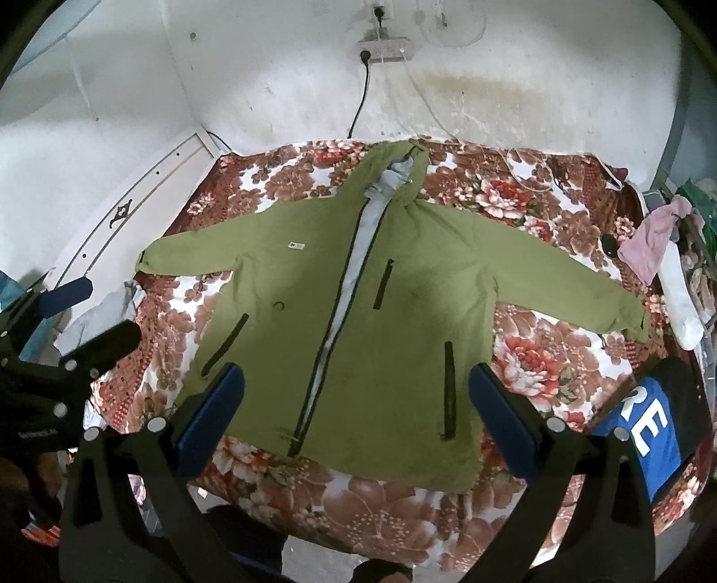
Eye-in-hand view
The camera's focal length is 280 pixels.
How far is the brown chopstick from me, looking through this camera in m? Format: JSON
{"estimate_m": null}
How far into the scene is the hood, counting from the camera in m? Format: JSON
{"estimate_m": 0.874}
